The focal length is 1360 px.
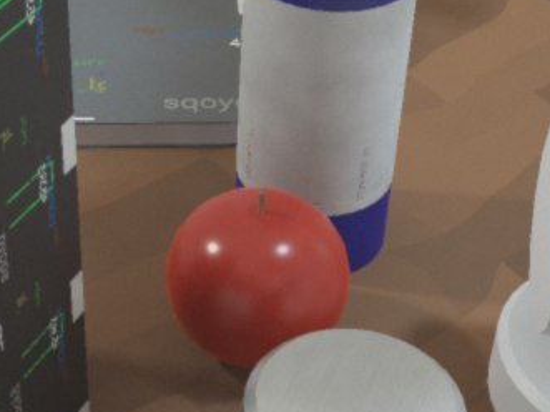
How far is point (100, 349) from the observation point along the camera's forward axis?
2.032 feet

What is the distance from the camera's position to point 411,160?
74.3 centimetres

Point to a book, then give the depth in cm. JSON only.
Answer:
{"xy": [155, 40], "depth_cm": 79.3}

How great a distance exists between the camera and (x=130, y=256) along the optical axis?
67.0 cm

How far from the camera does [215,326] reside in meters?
0.576

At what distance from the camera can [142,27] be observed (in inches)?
31.65

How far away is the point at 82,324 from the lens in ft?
1.807
